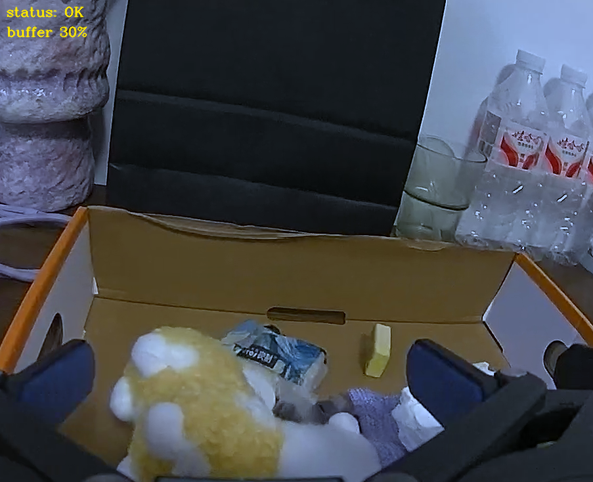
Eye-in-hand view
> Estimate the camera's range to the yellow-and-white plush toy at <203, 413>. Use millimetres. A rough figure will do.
around 162 millimetres
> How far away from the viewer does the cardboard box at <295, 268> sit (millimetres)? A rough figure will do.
around 339 millimetres
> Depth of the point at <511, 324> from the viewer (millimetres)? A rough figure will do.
around 356 millimetres
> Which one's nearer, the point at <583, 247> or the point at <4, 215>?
the point at <4, 215>
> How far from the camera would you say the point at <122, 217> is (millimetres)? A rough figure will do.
around 303 millimetres
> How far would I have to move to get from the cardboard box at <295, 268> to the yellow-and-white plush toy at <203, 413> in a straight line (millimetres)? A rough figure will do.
around 184 millimetres
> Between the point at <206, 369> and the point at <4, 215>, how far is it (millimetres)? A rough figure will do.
around 310 millimetres
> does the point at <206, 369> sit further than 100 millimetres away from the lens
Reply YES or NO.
YES
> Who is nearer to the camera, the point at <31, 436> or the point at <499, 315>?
the point at <31, 436>
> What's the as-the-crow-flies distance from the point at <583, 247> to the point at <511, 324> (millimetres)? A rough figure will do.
around 283 millimetres
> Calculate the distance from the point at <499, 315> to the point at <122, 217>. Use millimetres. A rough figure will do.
around 296 millimetres
